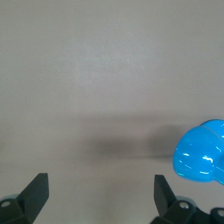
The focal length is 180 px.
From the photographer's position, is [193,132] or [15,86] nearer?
[193,132]

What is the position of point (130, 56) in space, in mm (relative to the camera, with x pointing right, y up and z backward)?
(55, 161, -524)

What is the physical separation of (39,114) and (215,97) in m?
0.537

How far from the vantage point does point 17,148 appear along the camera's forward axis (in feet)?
1.872

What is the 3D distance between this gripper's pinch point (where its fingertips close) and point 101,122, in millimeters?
392

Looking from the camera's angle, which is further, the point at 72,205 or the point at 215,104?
the point at 72,205

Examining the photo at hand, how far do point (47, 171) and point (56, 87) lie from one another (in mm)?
272

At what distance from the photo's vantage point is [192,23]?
50.8 cm

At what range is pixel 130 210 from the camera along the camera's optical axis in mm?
597

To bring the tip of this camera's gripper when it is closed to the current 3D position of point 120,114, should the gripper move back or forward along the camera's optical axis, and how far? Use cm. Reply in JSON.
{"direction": "forward", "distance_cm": 38.6}

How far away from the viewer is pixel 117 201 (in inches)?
23.35

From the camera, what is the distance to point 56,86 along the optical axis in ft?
1.772

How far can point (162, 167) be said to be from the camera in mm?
573

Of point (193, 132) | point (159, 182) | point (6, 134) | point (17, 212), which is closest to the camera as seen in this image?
point (17, 212)

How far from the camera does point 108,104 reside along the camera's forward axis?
54.6 centimetres

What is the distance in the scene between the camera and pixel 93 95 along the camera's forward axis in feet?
1.780

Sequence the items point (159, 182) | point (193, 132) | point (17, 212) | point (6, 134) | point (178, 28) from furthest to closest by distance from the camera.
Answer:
point (6, 134) > point (178, 28) > point (193, 132) > point (159, 182) > point (17, 212)

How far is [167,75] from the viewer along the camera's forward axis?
53.0 centimetres

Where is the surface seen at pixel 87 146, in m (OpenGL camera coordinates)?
(-0.078, -0.107, -0.566)

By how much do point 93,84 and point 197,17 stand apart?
35.4 cm

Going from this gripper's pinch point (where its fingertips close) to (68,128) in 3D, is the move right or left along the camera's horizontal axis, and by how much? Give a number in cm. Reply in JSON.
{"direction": "left", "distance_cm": 12.8}

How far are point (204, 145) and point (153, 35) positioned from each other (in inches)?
13.43

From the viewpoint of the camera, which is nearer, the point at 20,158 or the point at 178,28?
the point at 178,28

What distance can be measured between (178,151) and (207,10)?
420mm

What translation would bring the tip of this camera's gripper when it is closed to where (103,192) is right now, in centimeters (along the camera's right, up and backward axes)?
(-2.2, -20.5, -42.6)

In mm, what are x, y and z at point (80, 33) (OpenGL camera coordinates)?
(-90, 225, -517)

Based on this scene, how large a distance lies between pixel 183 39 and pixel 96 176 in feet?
1.620
